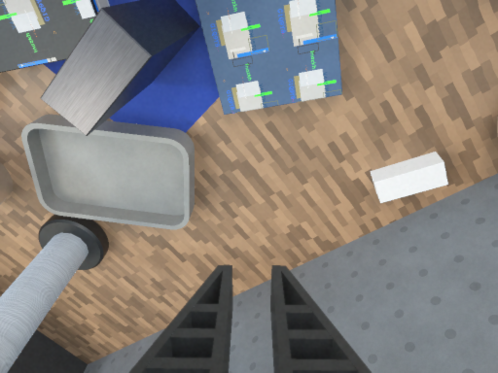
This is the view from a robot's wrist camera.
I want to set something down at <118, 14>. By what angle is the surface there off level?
90 deg
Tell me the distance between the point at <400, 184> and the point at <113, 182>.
0.332 metres
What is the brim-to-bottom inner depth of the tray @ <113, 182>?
0.021 metres
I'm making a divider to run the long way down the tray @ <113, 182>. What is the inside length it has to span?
0.175 metres
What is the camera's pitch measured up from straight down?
32 deg
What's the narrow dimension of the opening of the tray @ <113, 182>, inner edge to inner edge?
0.111 metres
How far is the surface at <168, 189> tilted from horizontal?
0 deg
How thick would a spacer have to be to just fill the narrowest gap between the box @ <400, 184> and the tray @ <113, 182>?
0.201 metres
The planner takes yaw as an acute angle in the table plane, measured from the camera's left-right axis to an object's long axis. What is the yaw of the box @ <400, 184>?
23 deg
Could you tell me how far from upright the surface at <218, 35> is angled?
90 deg
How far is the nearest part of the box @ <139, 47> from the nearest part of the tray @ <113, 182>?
0.048 metres
